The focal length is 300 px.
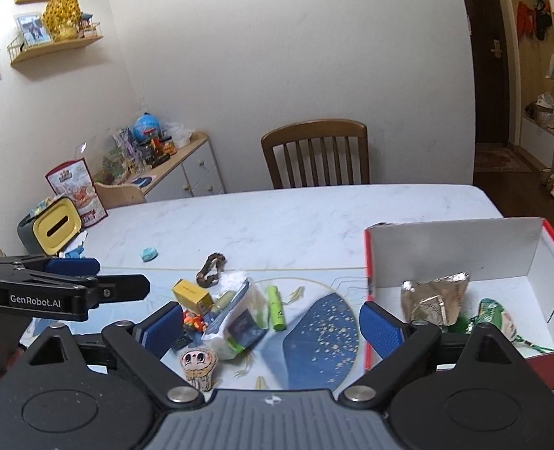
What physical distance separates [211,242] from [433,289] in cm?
45.4

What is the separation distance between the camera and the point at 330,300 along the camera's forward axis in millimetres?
432

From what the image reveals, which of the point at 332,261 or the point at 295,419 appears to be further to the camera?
the point at 332,261

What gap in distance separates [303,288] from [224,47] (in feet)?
3.836

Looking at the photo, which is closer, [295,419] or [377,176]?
[295,419]

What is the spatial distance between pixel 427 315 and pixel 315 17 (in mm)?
1202

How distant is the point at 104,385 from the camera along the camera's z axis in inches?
2.02

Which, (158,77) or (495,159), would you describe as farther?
(495,159)

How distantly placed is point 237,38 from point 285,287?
3.761 ft

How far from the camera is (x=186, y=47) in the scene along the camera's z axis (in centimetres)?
118.8

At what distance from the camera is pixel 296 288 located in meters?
0.471

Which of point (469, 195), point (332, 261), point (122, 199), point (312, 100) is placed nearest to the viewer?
point (332, 261)

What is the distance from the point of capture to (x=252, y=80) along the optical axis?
1.240 meters

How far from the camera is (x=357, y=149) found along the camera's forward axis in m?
1.237

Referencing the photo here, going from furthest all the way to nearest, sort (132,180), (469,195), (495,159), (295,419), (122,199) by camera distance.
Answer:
(495,159) > (132,180) > (122,199) > (469,195) > (295,419)

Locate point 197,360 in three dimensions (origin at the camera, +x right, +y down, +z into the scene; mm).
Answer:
(-100, 170, 344)

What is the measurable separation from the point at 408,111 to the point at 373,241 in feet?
3.436

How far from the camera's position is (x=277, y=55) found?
1157mm

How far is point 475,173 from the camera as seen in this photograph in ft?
6.876

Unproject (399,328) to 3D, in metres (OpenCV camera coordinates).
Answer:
(0.042, 0.035, 0.093)

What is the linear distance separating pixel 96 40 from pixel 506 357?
1.504m

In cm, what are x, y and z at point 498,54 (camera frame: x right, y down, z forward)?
(210.3, -163.3, 193.1)

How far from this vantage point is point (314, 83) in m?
1.200
